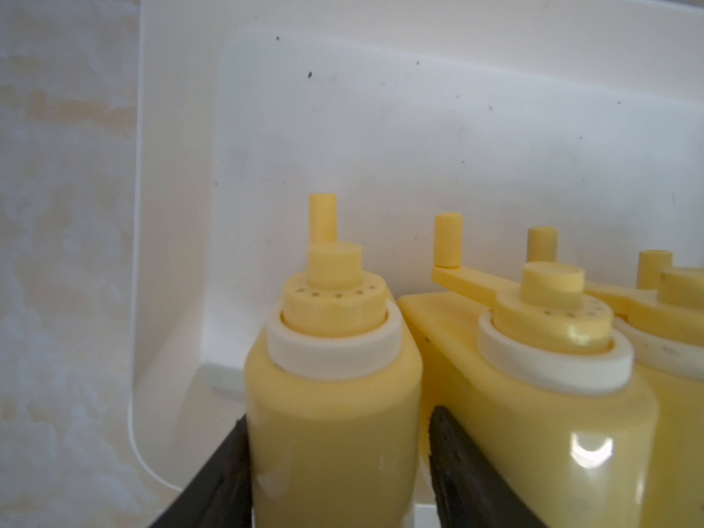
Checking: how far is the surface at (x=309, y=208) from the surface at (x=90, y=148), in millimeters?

102 mm.

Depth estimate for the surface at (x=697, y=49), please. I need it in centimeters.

11.4 cm.

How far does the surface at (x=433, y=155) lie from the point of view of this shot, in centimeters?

13.9 cm.

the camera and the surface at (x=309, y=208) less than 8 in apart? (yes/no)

Yes.

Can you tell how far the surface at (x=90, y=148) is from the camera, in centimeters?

13.2 cm.

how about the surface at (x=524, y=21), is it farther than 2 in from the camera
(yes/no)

Yes.

